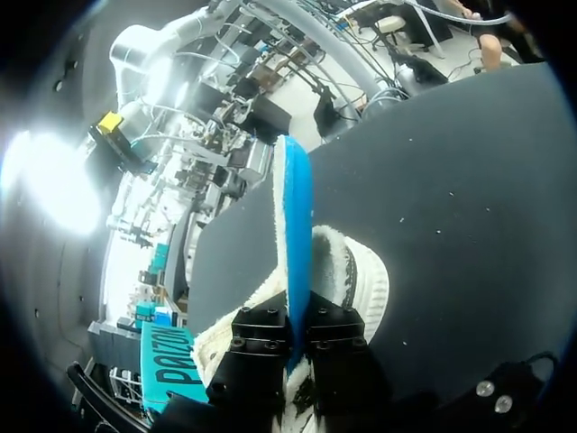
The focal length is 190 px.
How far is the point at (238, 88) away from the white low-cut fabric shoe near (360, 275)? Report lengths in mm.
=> 4051
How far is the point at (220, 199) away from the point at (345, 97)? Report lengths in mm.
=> 2597
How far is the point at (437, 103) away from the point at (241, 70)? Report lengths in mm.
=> 4312
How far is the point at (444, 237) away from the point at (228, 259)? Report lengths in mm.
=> 343
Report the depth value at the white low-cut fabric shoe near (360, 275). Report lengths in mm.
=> 117
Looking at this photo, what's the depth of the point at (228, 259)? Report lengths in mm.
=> 348
